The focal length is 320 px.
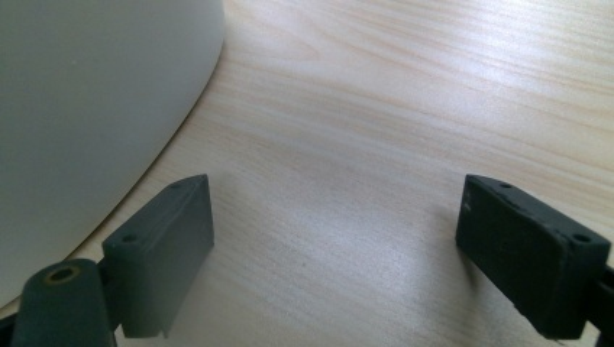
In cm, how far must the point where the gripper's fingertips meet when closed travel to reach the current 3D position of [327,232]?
1.7

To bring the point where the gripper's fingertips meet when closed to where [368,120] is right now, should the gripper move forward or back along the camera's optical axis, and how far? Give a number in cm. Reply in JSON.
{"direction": "forward", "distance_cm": 2.9}

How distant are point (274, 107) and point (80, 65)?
0.239ft

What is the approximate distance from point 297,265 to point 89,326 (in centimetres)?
7.5

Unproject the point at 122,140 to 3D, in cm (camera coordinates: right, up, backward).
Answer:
(-7.0, 1.2, -11.8)

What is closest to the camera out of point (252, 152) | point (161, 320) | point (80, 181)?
point (161, 320)

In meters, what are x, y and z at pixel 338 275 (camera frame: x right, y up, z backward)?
(0.011, -0.037, -0.112)

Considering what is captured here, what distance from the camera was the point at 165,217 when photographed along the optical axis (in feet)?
0.243

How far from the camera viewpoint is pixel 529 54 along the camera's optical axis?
0.516 feet

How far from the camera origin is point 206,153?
137mm

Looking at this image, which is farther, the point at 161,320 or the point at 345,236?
the point at 345,236

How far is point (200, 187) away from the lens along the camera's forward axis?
9.3 centimetres

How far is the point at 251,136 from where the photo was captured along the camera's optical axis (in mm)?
141

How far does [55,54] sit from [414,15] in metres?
0.161

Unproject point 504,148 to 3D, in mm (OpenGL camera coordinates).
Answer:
(84, 11, -133)

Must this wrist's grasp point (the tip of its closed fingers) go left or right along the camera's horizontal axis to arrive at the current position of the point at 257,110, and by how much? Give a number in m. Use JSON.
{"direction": "left", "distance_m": 0.031}

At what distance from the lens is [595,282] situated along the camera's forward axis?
61mm

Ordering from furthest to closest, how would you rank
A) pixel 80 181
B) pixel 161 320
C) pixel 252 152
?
pixel 252 152, pixel 80 181, pixel 161 320

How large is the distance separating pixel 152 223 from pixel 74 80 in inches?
2.25

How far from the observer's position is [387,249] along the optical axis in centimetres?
11.6

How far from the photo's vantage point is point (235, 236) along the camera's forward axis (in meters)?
0.119

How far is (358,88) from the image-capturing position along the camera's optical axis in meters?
0.147

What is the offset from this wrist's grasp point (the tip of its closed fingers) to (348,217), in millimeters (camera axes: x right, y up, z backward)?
(7, -11, -9)

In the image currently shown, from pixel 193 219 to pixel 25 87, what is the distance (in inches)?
2.22

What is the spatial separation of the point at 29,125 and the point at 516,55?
200 mm

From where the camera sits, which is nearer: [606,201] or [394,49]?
[606,201]
